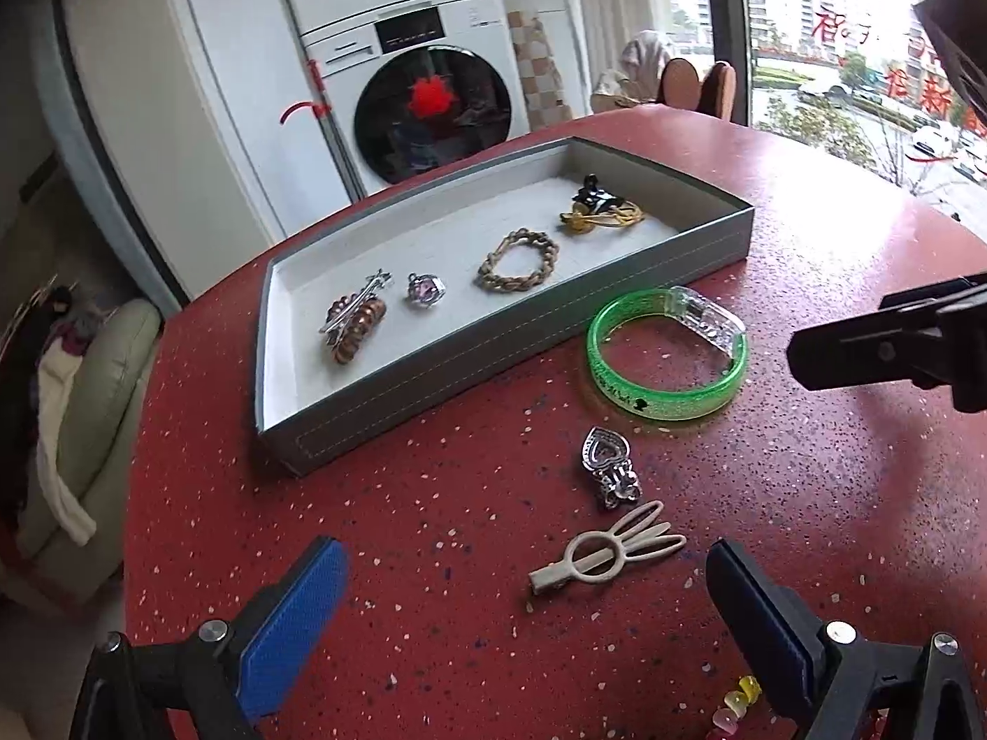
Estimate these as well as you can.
In the picture, does the path from the grey tray at 493,339 to the silver charm go down or up? Down.
in the photo, does the grey tray at 493,339 have to go down or up to get to the beige hair clip? Down.
Is the width of the silver charm greater than 1.2 inches? (Y/N) N.
